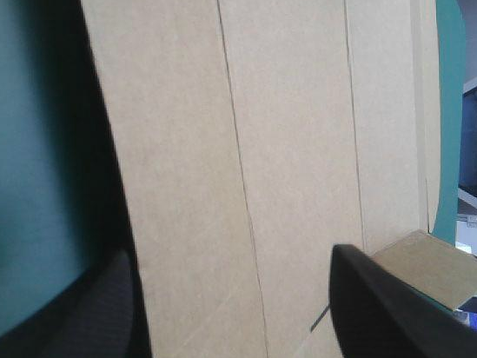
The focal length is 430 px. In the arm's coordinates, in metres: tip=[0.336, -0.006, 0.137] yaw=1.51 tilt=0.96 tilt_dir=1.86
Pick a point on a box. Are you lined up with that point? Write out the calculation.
Box: pixel (299, 135)
Going straight down, the gripper lands at: (82, 245)
Offset right in the image ≈ 0.171 m
Offset up in the image ≈ 0.037 m
Image right, in the arm's axes = (cos(yaw), sin(yaw)) = (cos(1.51), sin(1.51)) = (0.061, 0.998)
Image up, in the arm's axes = (-sin(yaw), cos(yaw)) = (-0.998, 0.061)
Move = offset right × image right + offset up × image up = 0.171 × (0.061, 0.998) + 0.037 × (-0.998, 0.061) = (-0.026, 0.173) m
New position = tip + move = (0.336, -0.006) + (-0.026, 0.173) = (0.310, 0.167) m
Distance to move = √((-0.026)² + 0.173²) = 0.175 m
Lined up (within 0.02 m)? 0.175 ≥ 0.02, so no
